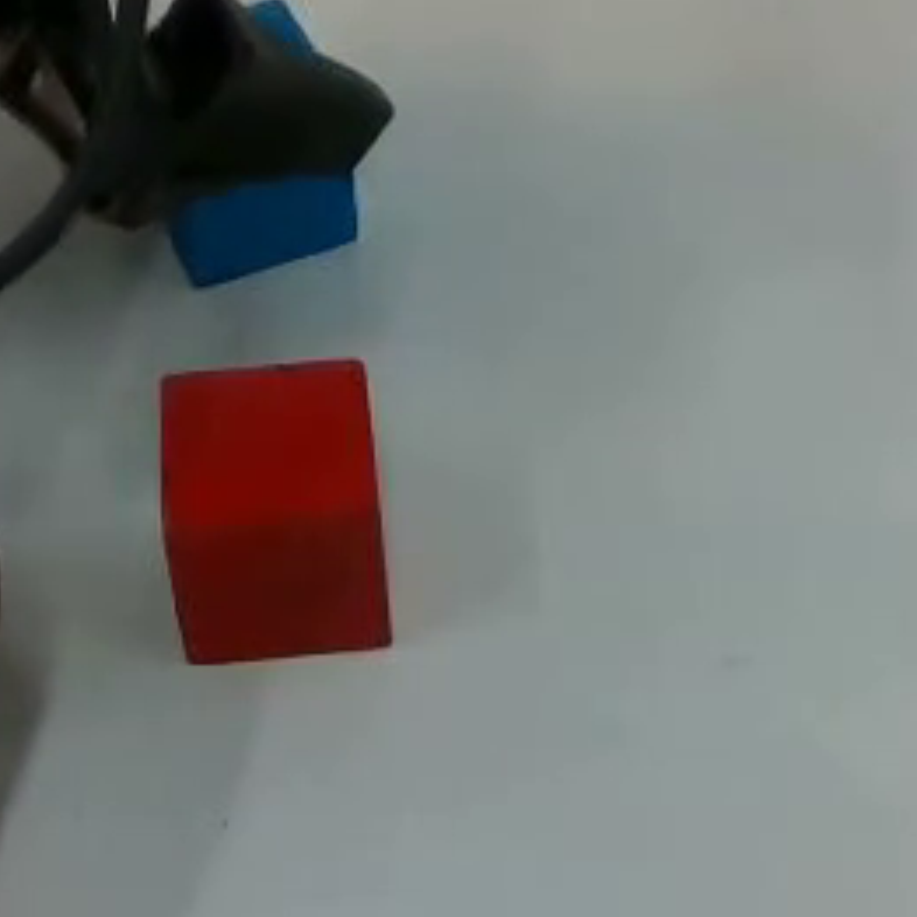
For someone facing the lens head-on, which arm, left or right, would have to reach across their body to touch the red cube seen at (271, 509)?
left
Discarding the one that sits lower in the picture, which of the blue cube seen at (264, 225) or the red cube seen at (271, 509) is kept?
the blue cube
